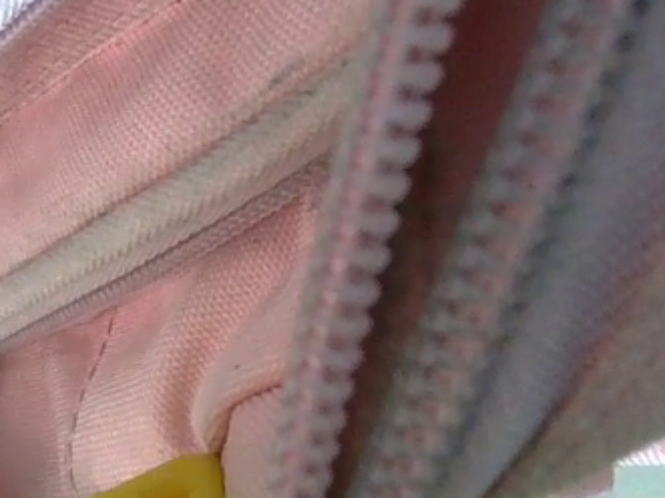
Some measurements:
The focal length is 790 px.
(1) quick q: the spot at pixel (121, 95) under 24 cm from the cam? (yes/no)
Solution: Yes.
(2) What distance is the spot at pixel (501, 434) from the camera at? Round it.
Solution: Somewhere near 7 cm.
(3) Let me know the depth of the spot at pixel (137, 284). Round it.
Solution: The spot at pixel (137, 284) sits about 12 cm away.
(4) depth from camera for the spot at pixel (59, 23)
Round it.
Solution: 11 cm or so.
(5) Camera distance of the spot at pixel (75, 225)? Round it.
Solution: 12 cm or so.
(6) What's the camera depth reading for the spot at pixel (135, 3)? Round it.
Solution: 11 cm, roughly.
